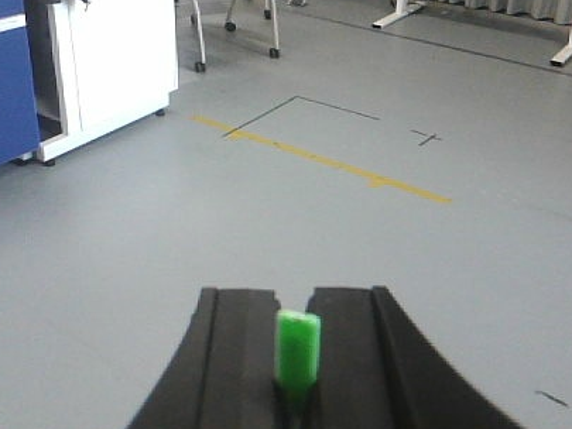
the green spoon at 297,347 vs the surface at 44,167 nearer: the green spoon at 297,347
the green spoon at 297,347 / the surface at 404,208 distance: 2.14 meters
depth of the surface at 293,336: 0.10 meters
